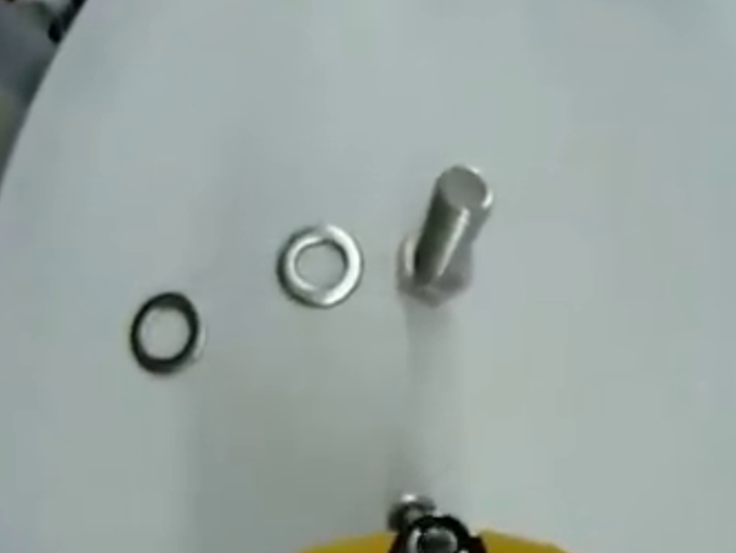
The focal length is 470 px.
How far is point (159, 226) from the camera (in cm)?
19.1
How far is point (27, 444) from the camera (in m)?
0.16
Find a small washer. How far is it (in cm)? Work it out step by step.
Pixel: (333, 239)
Opposite edges: (277, 266), (362, 266)
Size in the image = 362 - 277 = 85 px
Physical size ≈ 3.6 cm
Depth = focal length · physical size / size in the image = 470 · 3.6 / 85 = 19.9 cm
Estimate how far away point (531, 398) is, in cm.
19.3
